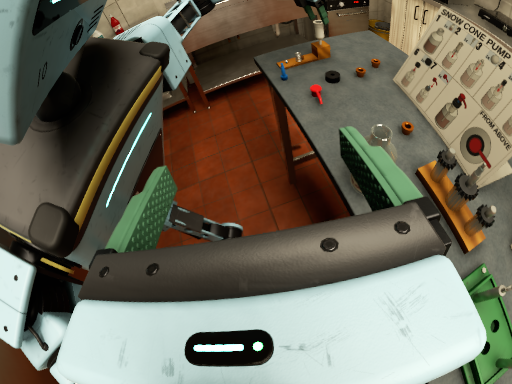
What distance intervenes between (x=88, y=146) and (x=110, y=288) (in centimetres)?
22.6

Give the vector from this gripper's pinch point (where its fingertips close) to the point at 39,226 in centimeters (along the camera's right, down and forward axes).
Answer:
(-20.5, 5.4, 1.6)

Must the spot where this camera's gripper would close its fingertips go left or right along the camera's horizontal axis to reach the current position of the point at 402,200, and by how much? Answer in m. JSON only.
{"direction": "right", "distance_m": 0.057}

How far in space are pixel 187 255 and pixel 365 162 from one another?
8.6 cm

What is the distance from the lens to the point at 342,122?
0.581 metres

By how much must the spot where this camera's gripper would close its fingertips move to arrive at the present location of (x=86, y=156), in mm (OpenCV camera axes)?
(-180, -18, 65)

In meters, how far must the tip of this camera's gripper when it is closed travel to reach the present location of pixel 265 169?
1.485

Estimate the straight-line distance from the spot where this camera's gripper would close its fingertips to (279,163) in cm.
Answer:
149.7

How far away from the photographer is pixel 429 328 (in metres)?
0.034

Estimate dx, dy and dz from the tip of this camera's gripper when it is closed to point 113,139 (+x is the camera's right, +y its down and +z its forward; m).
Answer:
(-0.168, -0.042, 0.101)

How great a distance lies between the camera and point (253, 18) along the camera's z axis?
4.953ft

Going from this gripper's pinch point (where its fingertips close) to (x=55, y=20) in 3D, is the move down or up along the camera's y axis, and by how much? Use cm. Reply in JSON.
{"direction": "up", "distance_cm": 10.4}

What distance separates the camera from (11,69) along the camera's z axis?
7.6 centimetres

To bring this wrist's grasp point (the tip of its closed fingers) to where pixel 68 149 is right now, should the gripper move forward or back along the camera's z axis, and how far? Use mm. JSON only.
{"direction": "forward", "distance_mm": 61}

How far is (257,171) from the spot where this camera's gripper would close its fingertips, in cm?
148.8

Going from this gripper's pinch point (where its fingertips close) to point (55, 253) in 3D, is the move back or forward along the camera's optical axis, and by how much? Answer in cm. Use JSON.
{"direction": "forward", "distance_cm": 2.4}

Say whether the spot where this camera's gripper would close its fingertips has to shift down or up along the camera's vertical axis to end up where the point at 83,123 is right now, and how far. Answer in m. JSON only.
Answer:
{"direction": "up", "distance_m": 0.060}

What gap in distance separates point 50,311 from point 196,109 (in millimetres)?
2178

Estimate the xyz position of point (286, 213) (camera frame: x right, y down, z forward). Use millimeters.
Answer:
(180, 127, 1434)

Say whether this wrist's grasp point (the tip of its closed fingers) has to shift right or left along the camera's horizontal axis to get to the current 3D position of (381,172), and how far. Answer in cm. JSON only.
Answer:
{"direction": "right", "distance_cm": 5.6}
